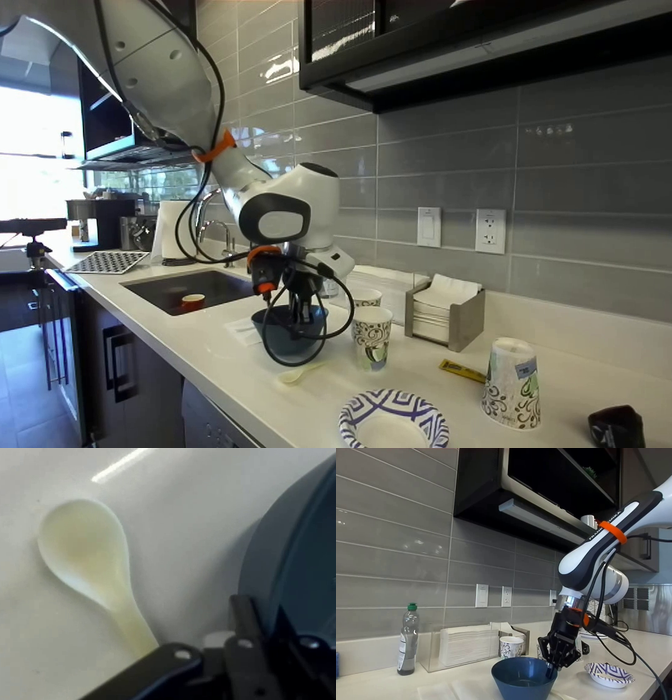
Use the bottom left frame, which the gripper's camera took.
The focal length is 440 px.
What is the distance between the camera and the point at x=294, y=604? Report lengths in inches.
Answer: It's about 8.8 in away.
What distance separates the pale spoon near x=86, y=542 from the camera? Report lengths in inches.
Answer: Its depth is about 7.7 in.
In terms of depth, which comes first from the camera: the point at x=256, y=647 or the point at x=49, y=515?
Answer: The point at x=256, y=647 is in front.
Which is more close to camera, the point at x=26, y=500 or the point at x=78, y=693?
Answer: That's the point at x=26, y=500.
I want to know how far the point at x=34, y=567 is from the camera. Report lengths in inches.
Answer: Approximately 7.8 in.
What's the z-distance of the point at x=114, y=567 from the camera? Report lengths in inches.
Answer: 8.0 in.
Q: distance between the point at x=78, y=693 and the pale spoon near x=86, y=542? Report lengths in inches.
Answer: Looks like 3.1 in.
